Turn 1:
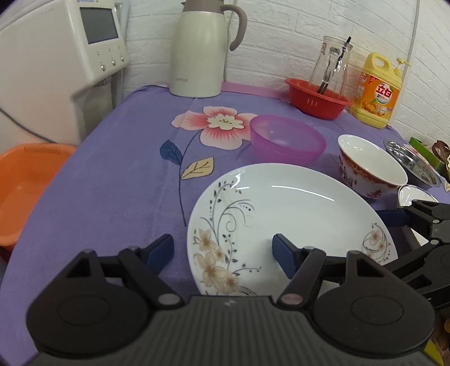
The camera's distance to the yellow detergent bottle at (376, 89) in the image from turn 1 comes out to 18 in.
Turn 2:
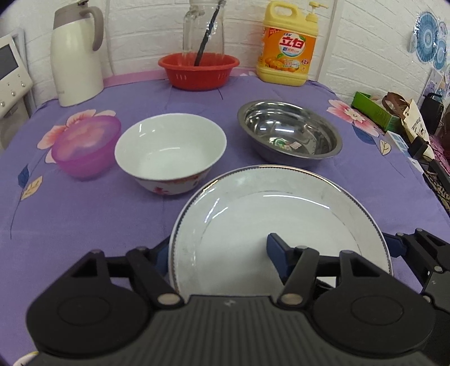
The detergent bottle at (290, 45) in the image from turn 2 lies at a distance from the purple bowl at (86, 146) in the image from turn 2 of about 20 in.
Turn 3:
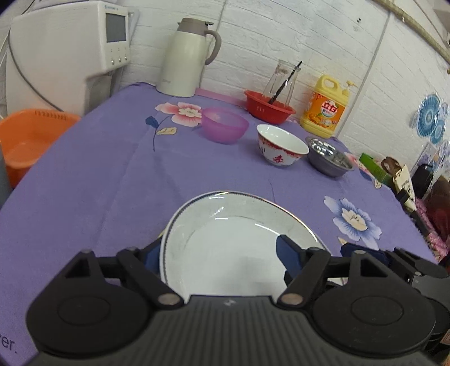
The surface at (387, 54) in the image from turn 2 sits 22 in from the camera.
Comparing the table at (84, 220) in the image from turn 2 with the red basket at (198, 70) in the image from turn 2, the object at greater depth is the red basket.
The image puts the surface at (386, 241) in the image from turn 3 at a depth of 13 in.
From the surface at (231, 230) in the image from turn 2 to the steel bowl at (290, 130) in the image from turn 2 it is 8 in.
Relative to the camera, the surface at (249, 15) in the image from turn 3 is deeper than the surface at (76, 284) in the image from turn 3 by 19 in.
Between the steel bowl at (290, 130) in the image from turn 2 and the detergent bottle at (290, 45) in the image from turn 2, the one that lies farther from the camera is the detergent bottle.
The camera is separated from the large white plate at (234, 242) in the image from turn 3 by 7 in.
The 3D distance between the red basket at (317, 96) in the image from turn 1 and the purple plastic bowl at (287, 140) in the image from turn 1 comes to 8 in.
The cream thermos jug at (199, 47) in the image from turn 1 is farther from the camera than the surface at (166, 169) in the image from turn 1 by 6 in.
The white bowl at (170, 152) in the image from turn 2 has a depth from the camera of 9 in.
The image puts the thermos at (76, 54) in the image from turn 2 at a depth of 11 in.
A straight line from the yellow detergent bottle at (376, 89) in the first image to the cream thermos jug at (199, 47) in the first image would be 20 in long.
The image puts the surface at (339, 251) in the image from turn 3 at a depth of 10 in.
